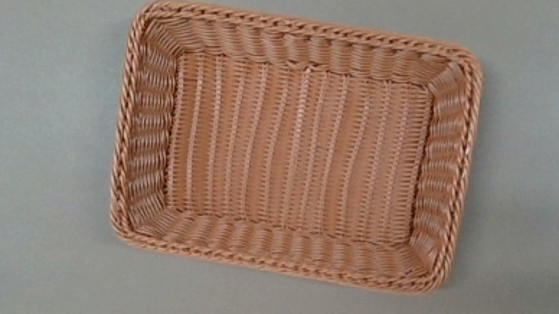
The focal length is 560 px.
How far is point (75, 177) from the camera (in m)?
0.616
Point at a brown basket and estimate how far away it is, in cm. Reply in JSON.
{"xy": [298, 147], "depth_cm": 60.2}
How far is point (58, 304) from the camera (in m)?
0.631
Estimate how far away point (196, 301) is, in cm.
62.3
